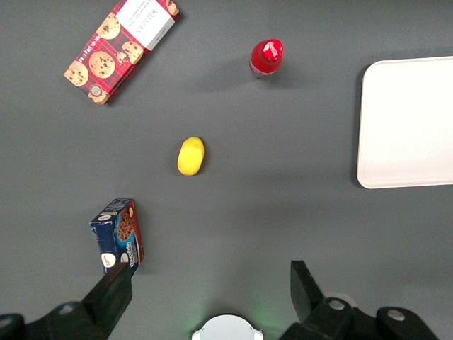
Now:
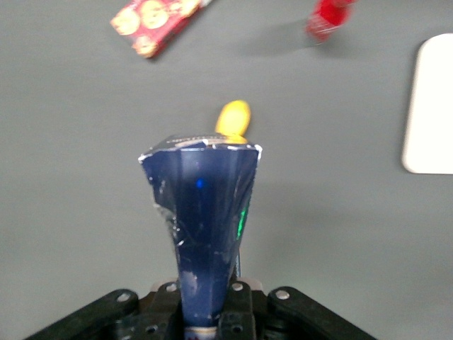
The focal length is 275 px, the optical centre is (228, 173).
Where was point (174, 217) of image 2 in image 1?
moved
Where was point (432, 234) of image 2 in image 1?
[426, 234]
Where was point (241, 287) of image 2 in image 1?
on the gripper
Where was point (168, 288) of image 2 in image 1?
on the gripper
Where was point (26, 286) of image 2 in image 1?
hidden
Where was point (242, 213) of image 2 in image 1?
moved
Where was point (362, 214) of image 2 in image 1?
[360, 223]
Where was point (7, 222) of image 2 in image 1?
[22, 264]
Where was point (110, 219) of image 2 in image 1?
hidden
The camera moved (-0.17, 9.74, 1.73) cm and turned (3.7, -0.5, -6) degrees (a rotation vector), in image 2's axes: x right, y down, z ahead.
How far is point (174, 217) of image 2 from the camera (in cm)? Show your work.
In image 1: it moved, so can't triangulate
Estimated depth: about 10.1 cm
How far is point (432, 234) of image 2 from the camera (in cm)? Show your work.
In image 1: (426, 234)
Lens distortion: small
Corrected for the turn = (426, 234) rotated by (-3.7, 0.5, 6) degrees = (425, 275)
Shift in y = 275 - 234 = 41 px
Pixels from centre = 275 - 173 = 102 px
Depth = (focal length * move down - pixels from centre * move ahead) / shift = (275 * 9.74 - 102 * 1.73) / 41 = (2678.5 - 176.46) / 41 = 2502.04 / 41 = 61.0 cm
